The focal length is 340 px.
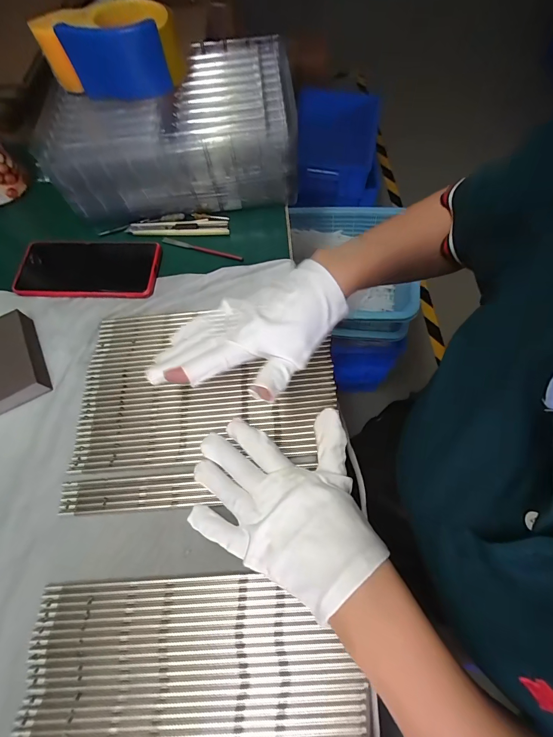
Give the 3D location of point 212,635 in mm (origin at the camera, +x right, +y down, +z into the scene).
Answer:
(-50, 209, 264)

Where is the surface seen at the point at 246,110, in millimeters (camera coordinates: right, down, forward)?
(-33, -288, 377)

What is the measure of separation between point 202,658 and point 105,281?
0.520 meters

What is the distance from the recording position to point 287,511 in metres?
0.247

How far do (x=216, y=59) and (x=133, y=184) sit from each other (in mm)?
189

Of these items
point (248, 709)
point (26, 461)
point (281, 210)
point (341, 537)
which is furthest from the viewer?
point (281, 210)

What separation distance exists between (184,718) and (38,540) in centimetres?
18.4

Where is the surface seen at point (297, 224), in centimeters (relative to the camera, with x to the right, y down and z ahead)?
(5.0, -34.7, 81.1)

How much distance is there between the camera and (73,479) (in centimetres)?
31.5

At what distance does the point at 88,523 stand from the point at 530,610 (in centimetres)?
32.5

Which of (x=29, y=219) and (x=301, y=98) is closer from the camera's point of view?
(x=29, y=219)

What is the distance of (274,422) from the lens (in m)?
0.325

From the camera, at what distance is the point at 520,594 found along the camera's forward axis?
186mm

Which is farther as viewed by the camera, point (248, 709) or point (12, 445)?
point (12, 445)

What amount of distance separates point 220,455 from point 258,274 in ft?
0.688

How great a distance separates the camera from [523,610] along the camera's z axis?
0.601ft

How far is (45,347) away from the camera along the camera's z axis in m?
0.367

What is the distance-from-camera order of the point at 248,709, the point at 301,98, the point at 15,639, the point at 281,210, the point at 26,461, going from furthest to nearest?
the point at 301,98
the point at 281,210
the point at 26,461
the point at 15,639
the point at 248,709

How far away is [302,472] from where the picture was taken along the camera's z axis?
0.863 feet

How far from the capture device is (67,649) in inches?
10.36

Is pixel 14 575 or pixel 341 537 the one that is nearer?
pixel 341 537

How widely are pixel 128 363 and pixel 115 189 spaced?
8.05 inches

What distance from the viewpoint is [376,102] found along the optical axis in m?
1.184
